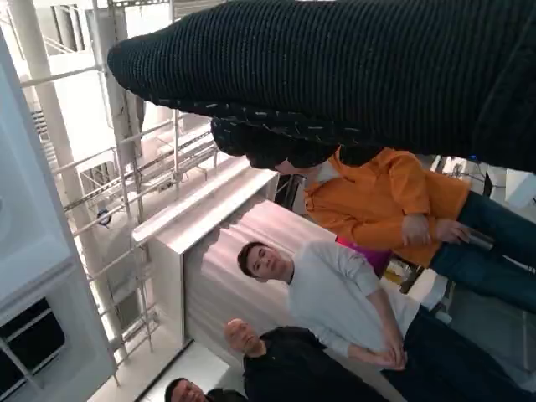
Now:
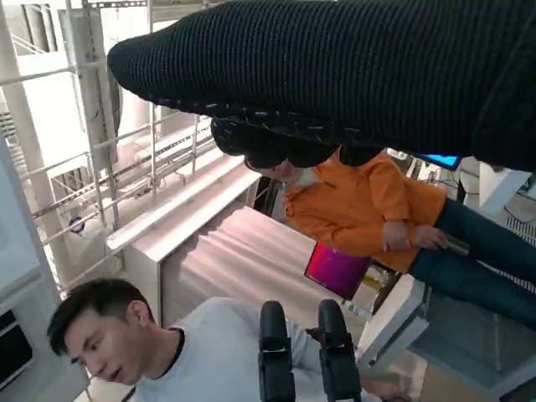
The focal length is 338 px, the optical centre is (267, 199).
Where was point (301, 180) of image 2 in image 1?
[321, 175]
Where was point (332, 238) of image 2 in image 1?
[352, 232]
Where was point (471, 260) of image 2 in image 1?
[496, 255]
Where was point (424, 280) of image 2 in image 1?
[446, 274]
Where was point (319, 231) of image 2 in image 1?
[339, 225]
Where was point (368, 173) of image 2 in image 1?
[388, 167]
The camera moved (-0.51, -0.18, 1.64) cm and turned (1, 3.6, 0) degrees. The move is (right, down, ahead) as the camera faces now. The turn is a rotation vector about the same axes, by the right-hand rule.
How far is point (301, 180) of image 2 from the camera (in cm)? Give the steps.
In image 1: (321, 175)
Lens distortion: small
With the camera's turn undone = (321, 175) rotated by (-1, -3.6, 0) degrees = (299, 181)
Shift in x = 299 - 301 = -2 px, too small to triangulate
Depth by eye ≈ 119.4 cm
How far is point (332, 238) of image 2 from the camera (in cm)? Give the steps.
In image 1: (352, 232)
Lens distortion: small
With the camera's turn undone = (352, 232) rotated by (-1, -3.6, 0) degrees = (330, 237)
Shift in x = 330 - 332 = -2 px, too small to triangulate
Depth by eye ≈ 123.4 cm
